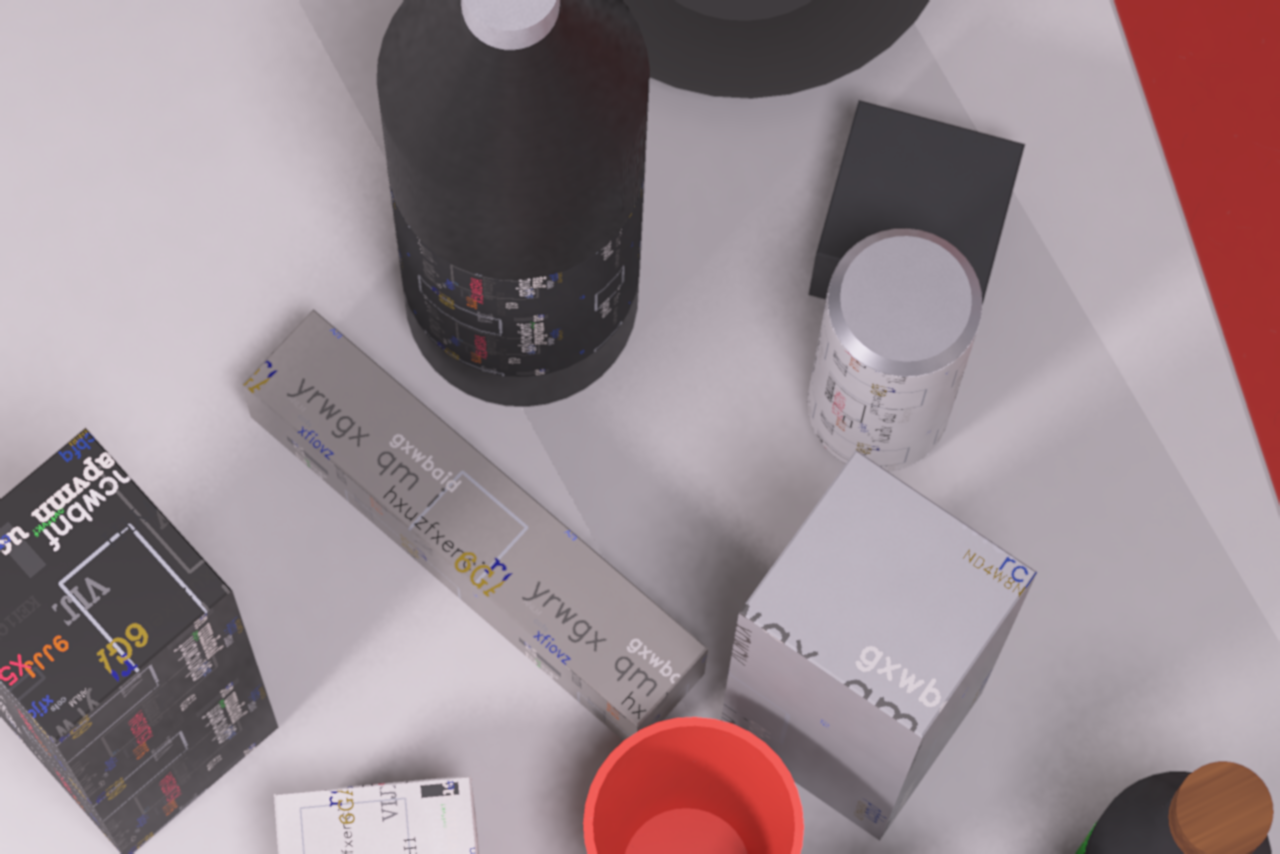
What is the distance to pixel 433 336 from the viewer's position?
1.495 meters

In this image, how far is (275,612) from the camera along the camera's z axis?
151.5 cm

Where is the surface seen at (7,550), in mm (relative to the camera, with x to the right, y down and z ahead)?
(-199, 39, 1298)

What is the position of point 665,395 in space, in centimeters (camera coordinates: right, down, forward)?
(1.0, -1.2, 154.0)

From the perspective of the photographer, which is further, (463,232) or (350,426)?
(350,426)

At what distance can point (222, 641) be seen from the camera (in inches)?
52.72

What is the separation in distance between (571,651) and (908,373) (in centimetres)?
16.3

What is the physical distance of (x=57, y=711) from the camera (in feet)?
4.214

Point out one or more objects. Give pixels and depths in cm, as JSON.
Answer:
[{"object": "can", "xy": [893, 347], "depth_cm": 140.6}]

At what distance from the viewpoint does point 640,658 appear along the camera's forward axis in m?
1.467

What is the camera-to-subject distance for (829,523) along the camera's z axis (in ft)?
4.372

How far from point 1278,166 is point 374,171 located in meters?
0.895

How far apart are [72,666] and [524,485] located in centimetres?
28.2

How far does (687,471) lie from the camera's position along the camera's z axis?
5.027 ft

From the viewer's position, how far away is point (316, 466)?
1515mm

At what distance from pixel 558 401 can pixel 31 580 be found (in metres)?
0.297

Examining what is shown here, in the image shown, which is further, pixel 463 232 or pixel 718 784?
pixel 718 784
